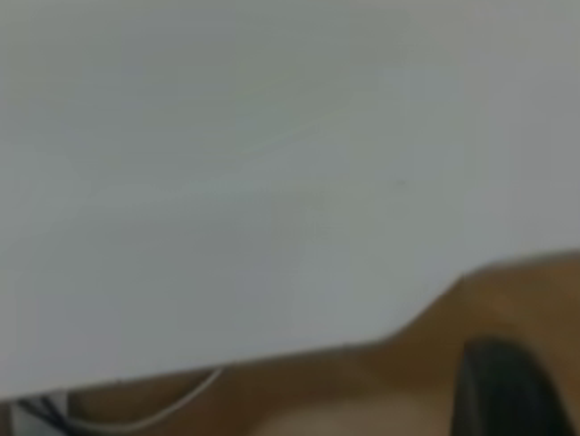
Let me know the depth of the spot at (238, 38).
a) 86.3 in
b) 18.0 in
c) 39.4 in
b

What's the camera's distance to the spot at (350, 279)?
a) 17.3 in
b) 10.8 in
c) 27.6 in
a

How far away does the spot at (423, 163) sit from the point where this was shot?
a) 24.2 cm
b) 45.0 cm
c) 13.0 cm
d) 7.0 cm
b

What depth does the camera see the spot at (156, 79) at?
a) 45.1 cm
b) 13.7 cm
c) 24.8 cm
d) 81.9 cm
a

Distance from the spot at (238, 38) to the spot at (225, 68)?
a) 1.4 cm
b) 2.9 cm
a

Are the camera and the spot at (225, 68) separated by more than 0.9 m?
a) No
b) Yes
a

